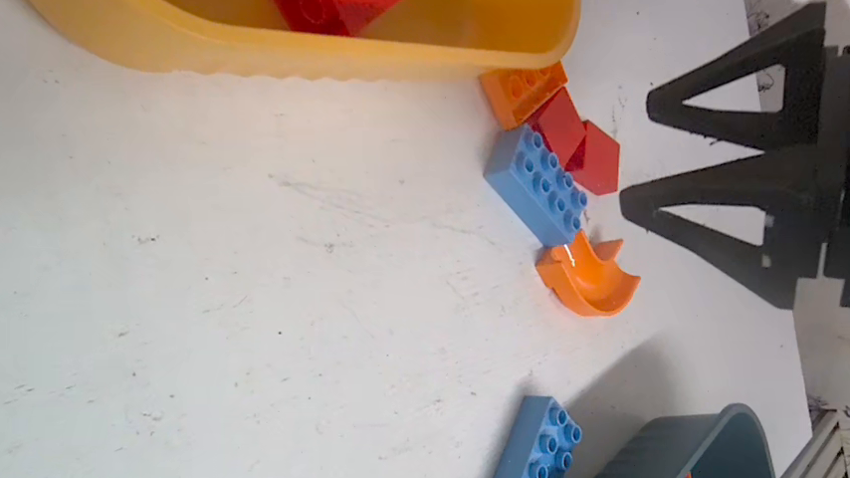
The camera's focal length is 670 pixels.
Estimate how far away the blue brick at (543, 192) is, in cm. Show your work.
Actual size ≈ 6.6 cm
Endpoints: (498, 140), (577, 232)
Apparent size = √((577 - 498)² + (232 - 140)²) = 121 px
Distance from the camera = focal length × actual size / apparent size = 670 × 6.6 / 121 = 36.5 cm
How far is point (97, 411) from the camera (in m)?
0.220
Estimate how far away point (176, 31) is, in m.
0.183
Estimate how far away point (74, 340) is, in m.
0.216
